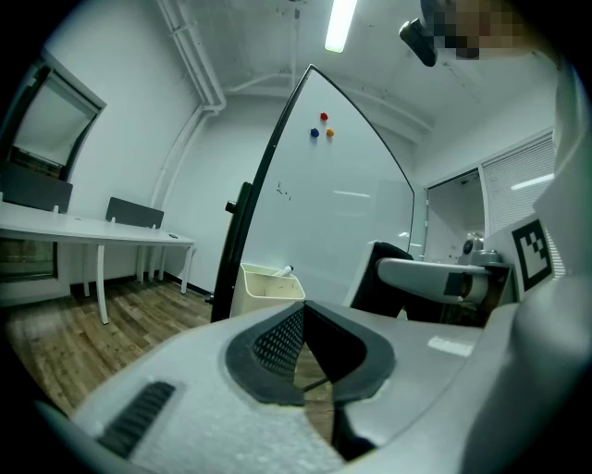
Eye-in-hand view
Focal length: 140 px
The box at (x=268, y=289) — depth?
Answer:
10.5 inches from the camera.
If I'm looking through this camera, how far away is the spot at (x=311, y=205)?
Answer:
14.8 inches or so.
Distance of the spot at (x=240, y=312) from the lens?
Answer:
I'd estimate 8.0 inches.
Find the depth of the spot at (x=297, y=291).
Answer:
Around 11.1 inches.
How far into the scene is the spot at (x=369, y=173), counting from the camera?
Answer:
21.2 inches.
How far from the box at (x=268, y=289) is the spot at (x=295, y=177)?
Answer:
~10.8 inches
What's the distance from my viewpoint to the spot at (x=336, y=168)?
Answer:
Close to 16.6 inches.
